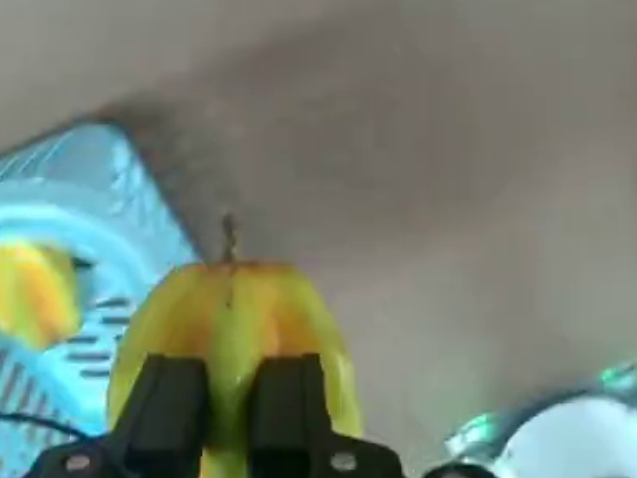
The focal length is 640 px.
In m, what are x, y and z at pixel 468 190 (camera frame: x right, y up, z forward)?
(0.120, 0.040, 0.524)

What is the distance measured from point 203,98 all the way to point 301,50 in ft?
0.253

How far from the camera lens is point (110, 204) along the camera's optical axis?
297mm

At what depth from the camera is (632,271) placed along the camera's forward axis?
1.968ft

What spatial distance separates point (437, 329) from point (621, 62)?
0.894ft

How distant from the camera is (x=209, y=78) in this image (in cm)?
44.0

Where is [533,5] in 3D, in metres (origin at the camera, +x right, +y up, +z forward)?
(0.150, 0.163, 0.446)

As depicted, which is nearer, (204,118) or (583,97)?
(204,118)

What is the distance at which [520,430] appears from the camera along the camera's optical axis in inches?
26.76

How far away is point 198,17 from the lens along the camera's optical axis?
0.415 metres

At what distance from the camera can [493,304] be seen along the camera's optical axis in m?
0.597

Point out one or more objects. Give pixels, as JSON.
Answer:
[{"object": "ridged yellow star fruit", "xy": [231, 344]}]

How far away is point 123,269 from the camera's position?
29.9 cm

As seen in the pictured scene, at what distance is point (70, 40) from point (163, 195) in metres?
0.132

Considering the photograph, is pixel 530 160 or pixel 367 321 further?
pixel 367 321

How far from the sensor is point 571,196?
54.3cm

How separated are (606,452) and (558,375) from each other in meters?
0.077

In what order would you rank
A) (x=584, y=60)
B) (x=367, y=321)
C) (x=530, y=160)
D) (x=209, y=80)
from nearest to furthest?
(x=209, y=80) → (x=584, y=60) → (x=530, y=160) → (x=367, y=321)
